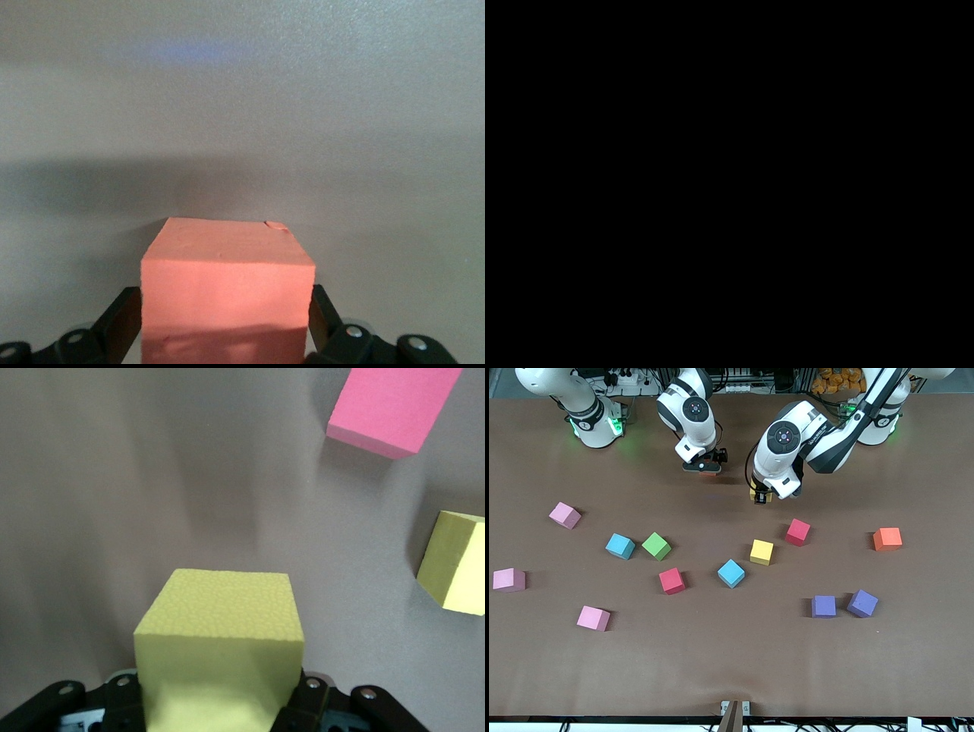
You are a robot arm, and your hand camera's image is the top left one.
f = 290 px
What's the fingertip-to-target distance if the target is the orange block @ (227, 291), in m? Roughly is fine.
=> About 0.06 m
